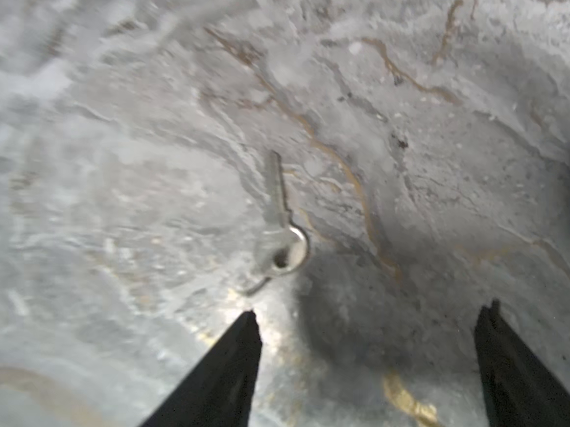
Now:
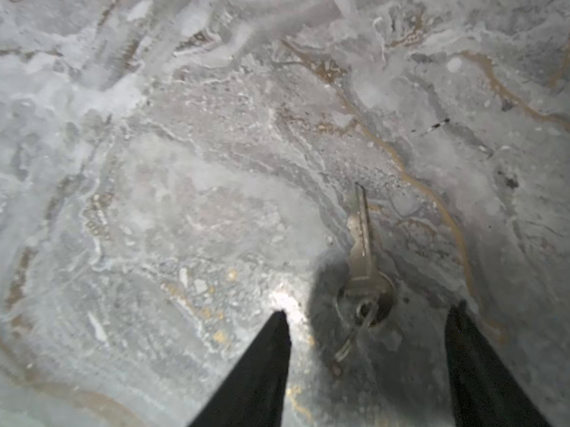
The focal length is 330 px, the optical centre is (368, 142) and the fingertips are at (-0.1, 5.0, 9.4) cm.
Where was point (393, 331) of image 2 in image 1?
[305, 277]
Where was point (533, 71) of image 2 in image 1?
[418, 52]
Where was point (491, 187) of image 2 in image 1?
[387, 148]
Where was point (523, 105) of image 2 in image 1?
[411, 80]
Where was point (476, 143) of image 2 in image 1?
[374, 112]
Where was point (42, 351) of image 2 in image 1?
out of view
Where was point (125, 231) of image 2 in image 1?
[49, 208]
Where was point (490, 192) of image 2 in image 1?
[385, 153]
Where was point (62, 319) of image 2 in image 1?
out of view
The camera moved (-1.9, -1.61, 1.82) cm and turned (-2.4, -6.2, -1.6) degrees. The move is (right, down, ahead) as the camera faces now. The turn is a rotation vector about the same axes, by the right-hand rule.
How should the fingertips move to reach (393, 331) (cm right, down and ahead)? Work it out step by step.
Match in image 1: (305, 277)
Lens distortion: small
With the camera's turn undone = (305, 277) rotated by (2.4, 6.2, 1.6) degrees = (339, 258)
Shift in y = 258 − 331 = -73 px
Pixels from centre = 258 − 142 = 116 px
Depth = (focal length × move down − pixels from centre × move ahead) / shift = (330 × (-1.61) − 116 × 1.82) / (-73) = (-531.3 − 211.12) / (-73) = -742.42 / (-73) = 10.2 cm
Right of the camera ≈ 0.8 cm
Down from the camera ≈ 5.5 cm
From the fingertips = (right, down, depth) − fingertips = (0.8, 5.5, 10.2) − (-0.1, 5.0, 9.4) = (0.9, 0.5, 0.8) cm
Is that point where the fingertips would close? yes
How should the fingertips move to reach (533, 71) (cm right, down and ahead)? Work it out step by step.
Match in image 1: (418, 52)
Lens distortion: small
With the camera's turn undone = (418, 52) rotated by (2.4, 6.2, 1.6) degrees = (459, 37)
Shift in x = 459 − 533 = -74 px
Pixels from centre = 459 − 368 = 91 px
Depth = (focal length × move right − pixels from centre × move ahead) / shift = (330 × (-1.9) − 91 × 1.82) / (-74) = (-627 − 165.62) / (-74) = -792.62 / (-74) = 10.7 cm
Right of the camera = (x − centre x) × depth / focal length = (533 − 368) × 10.7 / 330 = 5.3 cm
Down from the camera = (y − centre y) × depth / focal length = (71 − 142) × 10.7 / 330 = -2.3 cm
From the fingertips = (right, down, depth) − fingertips = (5.3, -2.3, 10.7) − (-0.1, 5.0, 9.4) = (5.4, -7.3, 1.3) cm
Is that point where the fingertips would close? no
